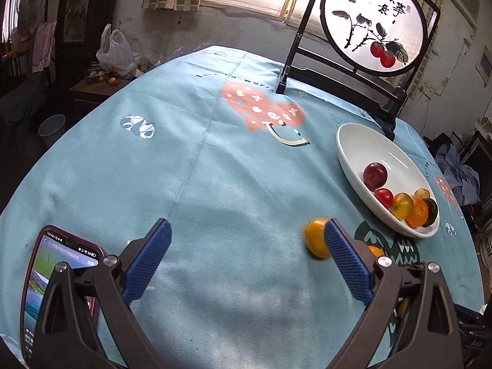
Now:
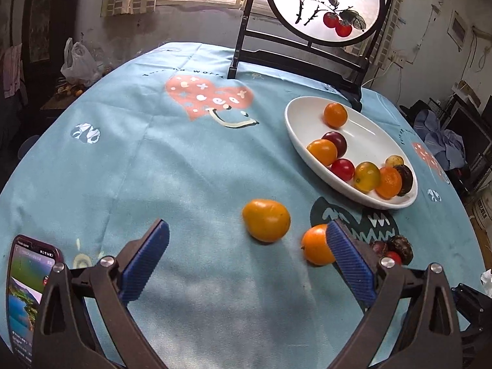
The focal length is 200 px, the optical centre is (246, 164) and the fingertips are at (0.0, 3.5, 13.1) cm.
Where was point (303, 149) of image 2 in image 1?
[354, 175]
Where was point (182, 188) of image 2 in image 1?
[247, 199]
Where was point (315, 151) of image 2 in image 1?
[363, 178]
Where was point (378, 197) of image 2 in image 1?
[407, 226]
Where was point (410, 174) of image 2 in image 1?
[436, 207]
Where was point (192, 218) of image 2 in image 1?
[258, 231]
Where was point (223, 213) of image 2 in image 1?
[285, 228]
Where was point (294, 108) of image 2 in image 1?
[344, 134]
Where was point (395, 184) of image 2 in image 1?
[423, 215]
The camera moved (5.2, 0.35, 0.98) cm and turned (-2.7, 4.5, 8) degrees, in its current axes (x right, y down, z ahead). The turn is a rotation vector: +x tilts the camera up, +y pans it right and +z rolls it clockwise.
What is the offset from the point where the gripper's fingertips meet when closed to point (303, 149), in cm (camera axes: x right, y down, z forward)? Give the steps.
Match in image 1: (354, 175)
Lens distortion: too large to triangulate
Depth by eye ≈ 22.0 cm
Right of the camera = (x - centre x) · depth / focal length = (303 - 246) · 22.0 / 200 = 6.3 cm
Down from the camera = (y - centre y) · depth / focal length = (149 - 164) · 22.0 / 200 = -1.6 cm
Offset = (right, down, depth) - fingertips = (6.3, -1.6, 22.0) - (0.0, 3.5, 13.1) = (6.3, -5.1, 8.9) cm
Would closing now pinch that exact spot? no
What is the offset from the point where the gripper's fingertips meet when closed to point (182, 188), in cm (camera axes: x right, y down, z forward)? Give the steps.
Match in image 1: (247, 199)
Lens distortion: small
Without the rotation = (247, 199) rotated by (2.7, -4.5, -8) degrees = (236, 190)
Shift in x = 236 - 182 = 54 px
Pixels from centre = 236 - 246 = -10 px
Depth = (focal length · move right - pixels from centre · move ahead) / shift = (200 · 5.2 - (-10) · 0.98) / 54 = (1040 - (-9.8)) / 54 = 1049.8 / 54 = 19.4 cm
Right of the camera ≈ -6.5 cm
Down from the camera ≈ 2.4 cm
Offset = (right, down, depth) - fingertips = (-6.5, 2.4, 19.4) - (0.0, 3.5, 13.1) = (-6.5, -1.1, 6.3) cm
Would closing now pinch that exact spot? no
